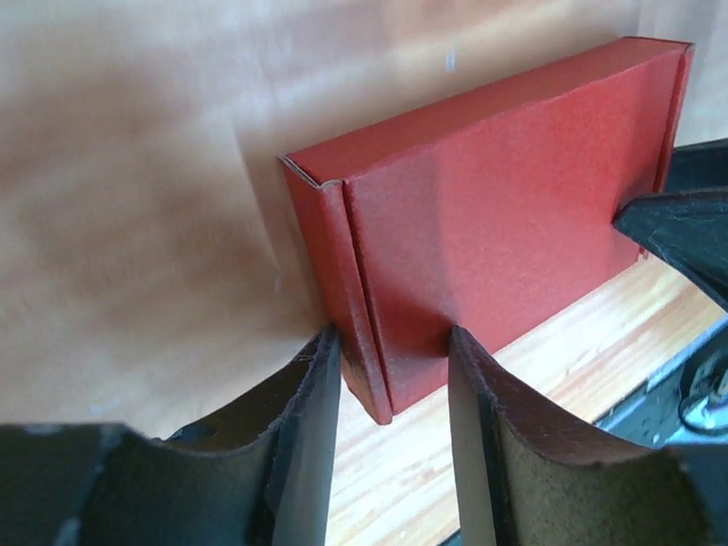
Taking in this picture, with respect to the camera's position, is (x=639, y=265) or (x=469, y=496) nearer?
(x=469, y=496)

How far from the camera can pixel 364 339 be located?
130 mm

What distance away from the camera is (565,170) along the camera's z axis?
0.139 m

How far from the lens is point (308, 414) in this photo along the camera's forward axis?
3.39 inches

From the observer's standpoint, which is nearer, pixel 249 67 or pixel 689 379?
pixel 249 67

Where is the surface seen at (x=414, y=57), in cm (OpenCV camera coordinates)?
(1.3, -5.5, 12.5)

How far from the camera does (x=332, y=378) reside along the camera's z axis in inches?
4.72

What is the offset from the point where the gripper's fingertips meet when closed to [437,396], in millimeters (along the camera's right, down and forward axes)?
(21, 32, 52)

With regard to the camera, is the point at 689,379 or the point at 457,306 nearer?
the point at 457,306

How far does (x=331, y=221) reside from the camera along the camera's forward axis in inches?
4.33

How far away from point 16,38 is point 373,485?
0.188 m

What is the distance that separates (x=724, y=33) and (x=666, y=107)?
7.8 centimetres

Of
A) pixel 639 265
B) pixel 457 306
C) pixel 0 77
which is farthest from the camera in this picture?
pixel 639 265

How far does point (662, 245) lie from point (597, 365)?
135 millimetres

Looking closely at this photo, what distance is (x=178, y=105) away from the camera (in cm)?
10.4

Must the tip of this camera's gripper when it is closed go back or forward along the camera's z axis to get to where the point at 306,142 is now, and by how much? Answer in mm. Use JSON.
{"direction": "back", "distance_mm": 27}

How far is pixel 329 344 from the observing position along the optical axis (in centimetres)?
12.4

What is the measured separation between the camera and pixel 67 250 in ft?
0.348

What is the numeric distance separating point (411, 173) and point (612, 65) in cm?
7.6

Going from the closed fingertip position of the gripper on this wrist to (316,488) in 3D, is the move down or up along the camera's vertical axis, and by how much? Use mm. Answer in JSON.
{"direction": "down", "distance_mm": 23}

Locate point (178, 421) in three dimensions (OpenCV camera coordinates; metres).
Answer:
(-0.052, 0.042, 0.141)

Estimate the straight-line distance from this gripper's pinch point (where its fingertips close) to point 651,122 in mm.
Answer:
105

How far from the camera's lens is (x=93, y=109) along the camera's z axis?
97mm

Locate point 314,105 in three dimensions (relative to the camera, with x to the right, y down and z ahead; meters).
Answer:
(-0.012, -0.040, 0.118)

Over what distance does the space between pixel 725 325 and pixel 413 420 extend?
1.004 feet

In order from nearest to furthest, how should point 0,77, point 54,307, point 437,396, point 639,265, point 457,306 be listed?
point 0,77, point 54,307, point 457,306, point 437,396, point 639,265
